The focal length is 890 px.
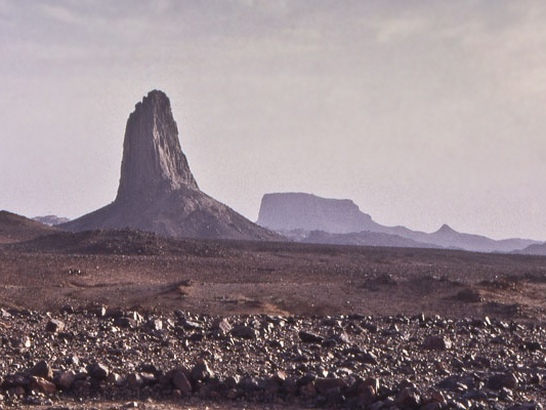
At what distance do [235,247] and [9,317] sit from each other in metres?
47.2

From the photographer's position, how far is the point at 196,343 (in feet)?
44.2

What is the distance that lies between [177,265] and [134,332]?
24.5 meters

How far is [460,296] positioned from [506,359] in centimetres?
1173

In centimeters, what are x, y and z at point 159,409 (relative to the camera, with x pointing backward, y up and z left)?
(-961, -223, 124)

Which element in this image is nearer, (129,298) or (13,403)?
(13,403)

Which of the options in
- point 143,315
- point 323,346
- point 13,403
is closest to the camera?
point 13,403

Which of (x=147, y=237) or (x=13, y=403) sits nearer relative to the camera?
(x=13, y=403)

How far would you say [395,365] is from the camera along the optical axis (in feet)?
42.5

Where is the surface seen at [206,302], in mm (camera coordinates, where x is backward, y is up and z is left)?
(-23036, -2535, 1722)

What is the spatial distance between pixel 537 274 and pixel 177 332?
3493 cm

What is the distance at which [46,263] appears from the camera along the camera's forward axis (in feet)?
113

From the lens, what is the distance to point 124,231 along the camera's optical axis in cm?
5520

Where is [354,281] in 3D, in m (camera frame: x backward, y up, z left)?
(-32.42, -2.75, -2.91)

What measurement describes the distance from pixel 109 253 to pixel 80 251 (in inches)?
112

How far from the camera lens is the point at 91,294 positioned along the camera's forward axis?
2385 centimetres

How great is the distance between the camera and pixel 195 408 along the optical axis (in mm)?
9786

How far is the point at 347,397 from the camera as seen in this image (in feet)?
34.0

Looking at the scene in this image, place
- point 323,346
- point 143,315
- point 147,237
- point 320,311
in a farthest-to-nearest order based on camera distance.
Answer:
point 147,237, point 320,311, point 143,315, point 323,346

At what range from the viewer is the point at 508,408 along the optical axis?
33.3 ft

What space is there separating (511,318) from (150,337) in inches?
476

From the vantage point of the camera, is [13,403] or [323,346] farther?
[323,346]

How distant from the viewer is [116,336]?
13.7 metres
